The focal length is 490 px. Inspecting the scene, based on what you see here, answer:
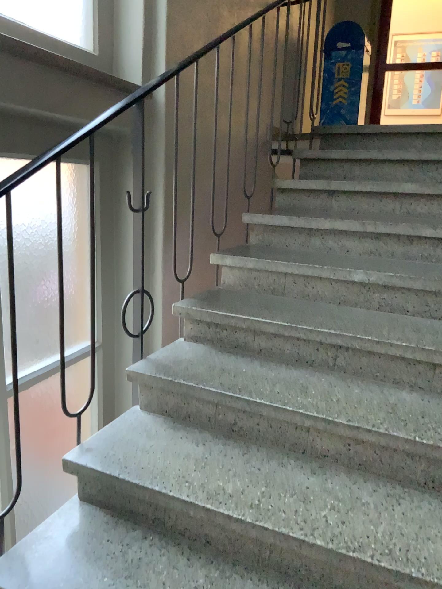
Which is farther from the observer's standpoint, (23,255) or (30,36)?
(30,36)

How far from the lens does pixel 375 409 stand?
4.75 ft

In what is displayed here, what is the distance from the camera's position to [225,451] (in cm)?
151

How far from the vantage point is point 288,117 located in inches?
118

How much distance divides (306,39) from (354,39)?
2136mm

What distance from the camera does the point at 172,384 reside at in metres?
1.65

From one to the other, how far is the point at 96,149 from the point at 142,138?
0.71 feet

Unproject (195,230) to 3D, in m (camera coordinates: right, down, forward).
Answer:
(-0.13, -0.30, 2.57)

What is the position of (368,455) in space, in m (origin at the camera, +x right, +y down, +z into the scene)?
(0.42, 0.48, 1.39)

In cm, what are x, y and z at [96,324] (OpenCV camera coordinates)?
(-41, 12, 164)

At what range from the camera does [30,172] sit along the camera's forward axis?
1234 mm

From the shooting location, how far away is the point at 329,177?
270cm

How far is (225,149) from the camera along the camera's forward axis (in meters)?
2.25

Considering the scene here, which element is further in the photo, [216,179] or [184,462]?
[216,179]

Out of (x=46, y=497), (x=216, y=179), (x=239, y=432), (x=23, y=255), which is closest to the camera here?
(x=23, y=255)

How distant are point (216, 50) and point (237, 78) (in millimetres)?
171

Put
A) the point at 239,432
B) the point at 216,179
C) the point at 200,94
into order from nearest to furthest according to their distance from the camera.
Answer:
the point at 239,432
the point at 200,94
the point at 216,179

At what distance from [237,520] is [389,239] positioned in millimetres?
1406

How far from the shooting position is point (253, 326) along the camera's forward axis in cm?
181

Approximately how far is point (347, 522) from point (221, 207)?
1.51m

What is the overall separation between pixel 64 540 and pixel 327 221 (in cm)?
164

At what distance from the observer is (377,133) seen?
2.81m
